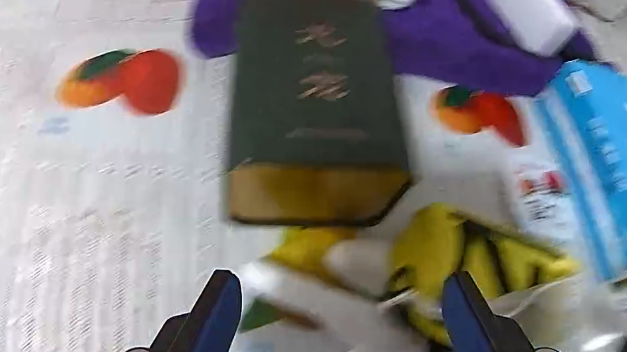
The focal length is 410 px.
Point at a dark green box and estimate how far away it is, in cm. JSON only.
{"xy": [312, 105], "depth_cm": 16.6}
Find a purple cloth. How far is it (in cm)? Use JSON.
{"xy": [434, 5], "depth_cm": 33.1}
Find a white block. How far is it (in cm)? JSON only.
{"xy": [532, 12], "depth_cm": 31.7}
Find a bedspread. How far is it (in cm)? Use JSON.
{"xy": [15, 138], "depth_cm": 18.3}
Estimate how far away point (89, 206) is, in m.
0.18
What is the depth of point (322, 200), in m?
0.18
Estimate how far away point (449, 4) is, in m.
0.34
